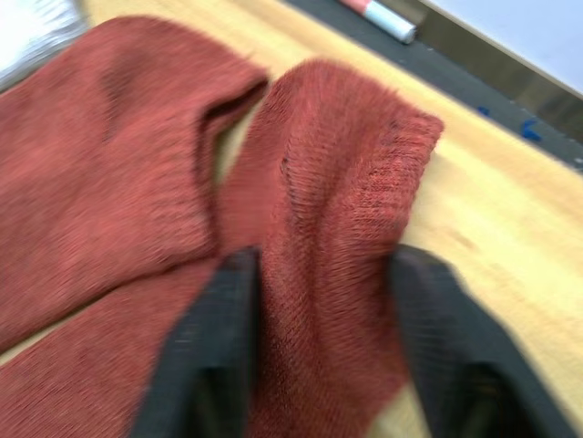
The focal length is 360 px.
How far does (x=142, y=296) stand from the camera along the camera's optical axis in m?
0.097

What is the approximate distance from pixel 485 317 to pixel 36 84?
0.178 m

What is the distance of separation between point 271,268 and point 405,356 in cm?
3.7

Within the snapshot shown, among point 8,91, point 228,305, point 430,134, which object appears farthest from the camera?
point 8,91

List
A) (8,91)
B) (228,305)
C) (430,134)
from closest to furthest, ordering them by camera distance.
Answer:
(228,305) → (430,134) → (8,91)

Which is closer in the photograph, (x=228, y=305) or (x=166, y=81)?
(x=228, y=305)

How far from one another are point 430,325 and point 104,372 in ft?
0.251

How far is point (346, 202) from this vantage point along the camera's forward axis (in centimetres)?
9.4

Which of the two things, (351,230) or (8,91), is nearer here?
(351,230)

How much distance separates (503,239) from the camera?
0.392 ft

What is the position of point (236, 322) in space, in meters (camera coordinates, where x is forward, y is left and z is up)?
(0.068, 0.011, -0.020)

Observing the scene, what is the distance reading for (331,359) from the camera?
0.087 metres

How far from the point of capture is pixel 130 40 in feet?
0.439

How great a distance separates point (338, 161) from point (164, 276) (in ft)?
0.191

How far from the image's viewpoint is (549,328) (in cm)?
10.9

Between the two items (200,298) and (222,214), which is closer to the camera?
(200,298)

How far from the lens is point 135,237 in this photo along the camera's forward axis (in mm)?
97

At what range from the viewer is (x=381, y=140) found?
100mm

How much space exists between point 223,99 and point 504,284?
0.111m

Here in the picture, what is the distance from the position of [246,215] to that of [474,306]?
0.208 ft

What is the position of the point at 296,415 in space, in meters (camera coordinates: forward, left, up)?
(0.084, -0.001, -0.046)

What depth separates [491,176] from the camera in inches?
5.03

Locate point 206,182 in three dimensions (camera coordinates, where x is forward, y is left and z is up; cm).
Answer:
(10.9, 2.7, 1.1)
